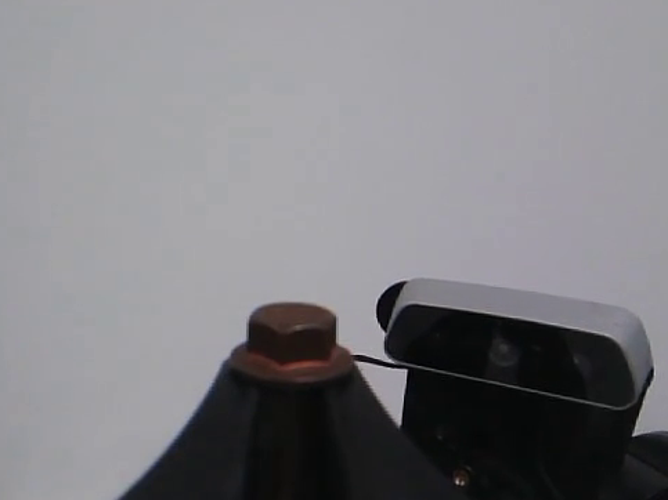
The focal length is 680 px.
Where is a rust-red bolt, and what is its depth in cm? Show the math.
Position in the image: (291, 332)
Opposite edges: (246, 332), (336, 332)
Size in pixels = 336 - 246 = 90 px
Physical size ≈ 1.4 cm
Distance = focal length * physical size / size in pixels = 680 * 1.4 / 90 = 10.6 cm
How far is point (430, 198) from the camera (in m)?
0.584
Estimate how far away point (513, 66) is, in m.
0.550
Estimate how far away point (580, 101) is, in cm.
54.8
